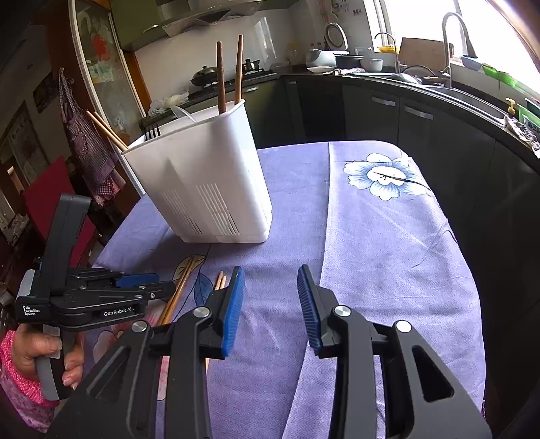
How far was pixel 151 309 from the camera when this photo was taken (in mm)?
214

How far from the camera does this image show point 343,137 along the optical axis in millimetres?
1094

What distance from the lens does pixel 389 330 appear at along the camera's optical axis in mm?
67

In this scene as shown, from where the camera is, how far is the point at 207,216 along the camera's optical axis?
0.230m

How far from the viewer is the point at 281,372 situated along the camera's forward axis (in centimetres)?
14.2

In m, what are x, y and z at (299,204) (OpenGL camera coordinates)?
(0.044, 0.026, -0.289)

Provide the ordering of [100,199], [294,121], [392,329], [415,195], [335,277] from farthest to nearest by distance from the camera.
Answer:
[294,121] > [100,199] > [415,195] > [335,277] > [392,329]

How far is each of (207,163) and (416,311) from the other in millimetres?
237

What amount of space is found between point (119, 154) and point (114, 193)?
0.317 m

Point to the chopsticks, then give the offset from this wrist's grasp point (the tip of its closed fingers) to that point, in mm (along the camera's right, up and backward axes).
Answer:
(181,287), offset (-107, -42, -99)

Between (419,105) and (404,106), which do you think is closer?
(419,105)

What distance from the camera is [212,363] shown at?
158mm

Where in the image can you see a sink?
(449, 88)

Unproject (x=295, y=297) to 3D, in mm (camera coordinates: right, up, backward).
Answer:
(26, -73, -193)

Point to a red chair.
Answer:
[44, 203]

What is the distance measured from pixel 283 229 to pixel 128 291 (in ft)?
0.628

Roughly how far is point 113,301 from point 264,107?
1835mm

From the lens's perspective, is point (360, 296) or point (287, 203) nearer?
point (360, 296)

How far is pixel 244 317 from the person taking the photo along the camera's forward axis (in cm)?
18.8

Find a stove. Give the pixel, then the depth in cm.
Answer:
(229, 83), 153.6 cm

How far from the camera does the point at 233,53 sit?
63.65 inches
